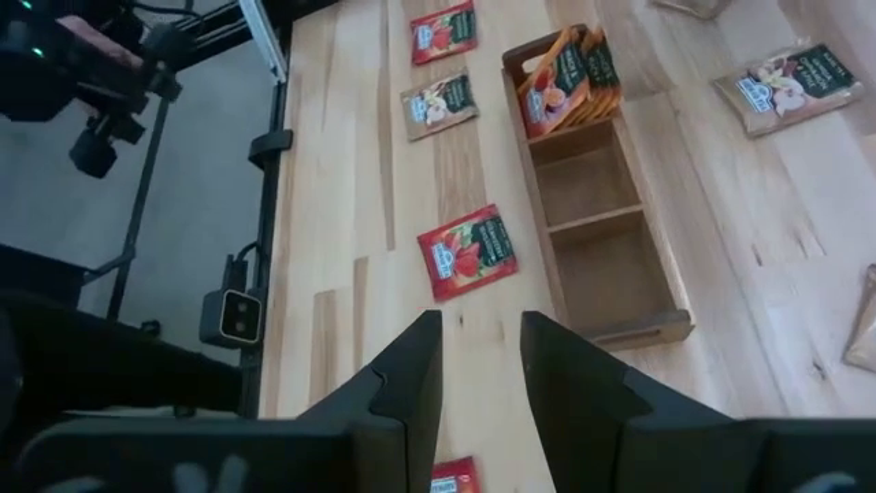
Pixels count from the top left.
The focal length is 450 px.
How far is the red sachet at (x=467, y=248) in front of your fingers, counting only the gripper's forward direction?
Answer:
about 10.2 in
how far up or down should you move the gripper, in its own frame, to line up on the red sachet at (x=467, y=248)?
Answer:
3.0 in down
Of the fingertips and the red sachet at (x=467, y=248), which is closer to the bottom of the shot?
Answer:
the fingertips
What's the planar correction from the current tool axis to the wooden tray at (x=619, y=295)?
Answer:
4.6 in right; 3.4 in down
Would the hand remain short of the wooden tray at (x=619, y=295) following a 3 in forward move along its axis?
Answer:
yes
